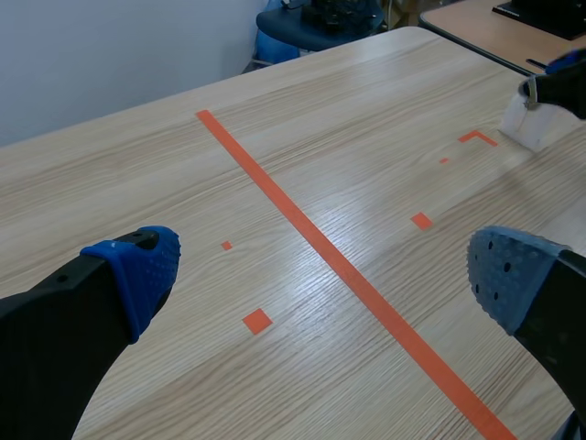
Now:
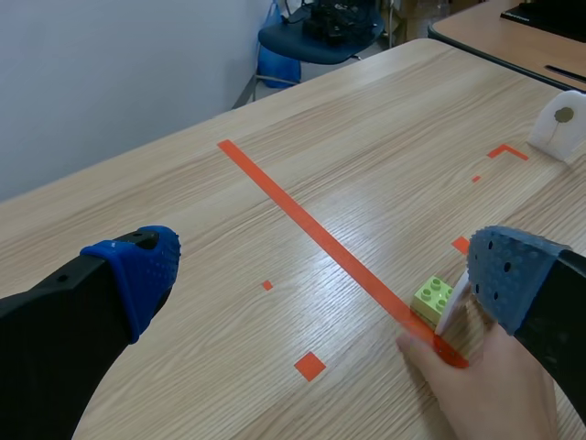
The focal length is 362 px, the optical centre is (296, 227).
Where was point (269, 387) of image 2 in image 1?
[216, 337]
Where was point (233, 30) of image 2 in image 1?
[233, 12]
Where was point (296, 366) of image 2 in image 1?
[244, 320]
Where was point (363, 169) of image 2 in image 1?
[335, 145]
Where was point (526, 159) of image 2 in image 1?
[494, 146]
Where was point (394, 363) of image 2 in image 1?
[339, 323]
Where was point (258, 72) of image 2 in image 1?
[256, 57]
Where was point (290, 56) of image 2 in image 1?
[287, 42]
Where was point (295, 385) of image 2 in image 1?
[241, 337]
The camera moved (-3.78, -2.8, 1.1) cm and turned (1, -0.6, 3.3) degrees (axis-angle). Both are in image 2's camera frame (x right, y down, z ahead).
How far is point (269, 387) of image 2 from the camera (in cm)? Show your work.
In image 1: (216, 337)
Lens distortion: small
With the camera's turn undone = (216, 337) rotated by (-1, 0.6, -3.3) degrees = (226, 348)
Shift in x = 226 - 269 = -43 px
Pixels from centre = 226 - 296 = -70 px
Depth = (focal length · move right - pixels from centre · move ahead) / shift = (362 · (-3.78) - (-70) · 1.1) / (-43) = (-1368.36 - (-77)) / (-43) = -1291.36 / (-43) = 30.0 cm
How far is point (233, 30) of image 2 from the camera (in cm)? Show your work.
In image 1: (233, 12)
Lens distortion: small
With the camera's turn undone = (233, 12) rotated by (-1, 0.6, -3.3) degrees = (226, 25)
Shift in x = 226 - 233 = -7 px, too small to triangulate
Depth ≈ 151.8 cm
